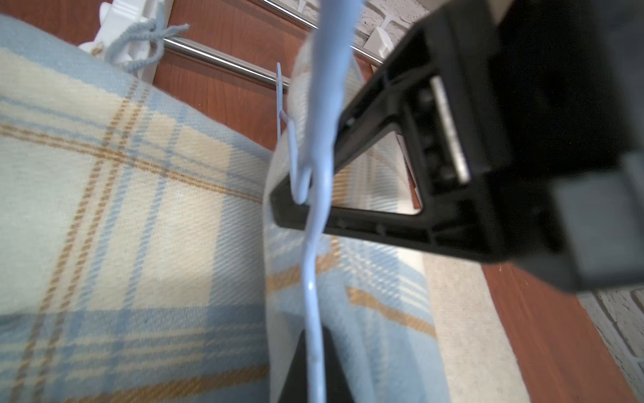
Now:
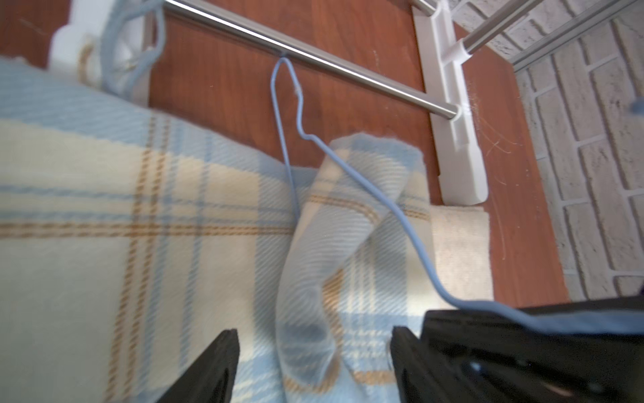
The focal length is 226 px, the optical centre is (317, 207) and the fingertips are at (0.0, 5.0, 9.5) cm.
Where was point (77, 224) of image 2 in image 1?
[52, 136]
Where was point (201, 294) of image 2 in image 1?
[159, 232]
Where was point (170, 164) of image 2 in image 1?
[145, 115]
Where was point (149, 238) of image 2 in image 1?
[114, 163]
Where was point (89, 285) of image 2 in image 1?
[49, 188]
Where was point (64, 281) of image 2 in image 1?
[26, 179]
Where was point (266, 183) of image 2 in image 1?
[238, 154]
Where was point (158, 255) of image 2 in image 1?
[121, 180]
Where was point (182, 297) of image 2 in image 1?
[139, 226]
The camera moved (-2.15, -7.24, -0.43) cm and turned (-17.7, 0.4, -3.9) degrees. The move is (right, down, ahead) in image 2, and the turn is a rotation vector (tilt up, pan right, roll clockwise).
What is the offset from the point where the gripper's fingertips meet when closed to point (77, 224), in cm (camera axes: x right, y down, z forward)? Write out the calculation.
Match in image 1: (52, 136)
Lens distortion: small
Corrected for the turn = (52, 136) rotated by (17.7, -0.4, 3.9) degrees = (8, 23)
Disparity in y = 23 - 224 = -201 px
Pixels from centre = 23 - 207 = -184 px
Depth = (focal length · move down - pixels from centre · move ahead) / disparity = (226 · (-7.24) - (-184) · (-0.43)) / (-201) = (-1636.24 - 79.12) / (-201) = -1715.36 / (-201) = 8.5 cm
Right of the camera = (x - centre x) · depth / focal length = (77 - 317) · 8.5 / 226 = -9.0 cm
Down from the camera = (y - centre y) · depth / focal length = (224 - 207) · 8.5 / 226 = 0.6 cm
Offset = (right, down, depth) - fingertips = (-9.0, 0.6, 8.5) - (0.0, 5.0, 9.5) = (-9.0, -4.4, -1.0) cm
Between the fingers? no
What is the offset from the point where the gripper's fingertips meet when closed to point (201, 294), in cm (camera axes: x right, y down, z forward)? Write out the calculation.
Match in image 1: (159, 232)
Lens distortion: small
Corrected for the turn = (159, 232) rotated by (17.7, -0.4, 3.9) degrees = (154, 150)
Disparity in y = 150 - 294 = -144 px
Pixels from centre = 150 - 207 = -57 px
Depth = (focal length · move down - pixels from centre · move ahead) / disparity = (226 · (-7.24) - (-57) · (-0.43)) / (-144) = (-1636.24 - 24.51) / (-144) = -1660.75 / (-144) = 11.5 cm
Right of the camera ≈ -5.9 cm
Down from the camera ≈ 4.1 cm
Offset = (right, down, depth) - fingertips = (-5.9, 4.1, 11.5) - (0.0, 5.0, 9.5) = (-5.9, -0.9, 2.0) cm
Between the fingers? no
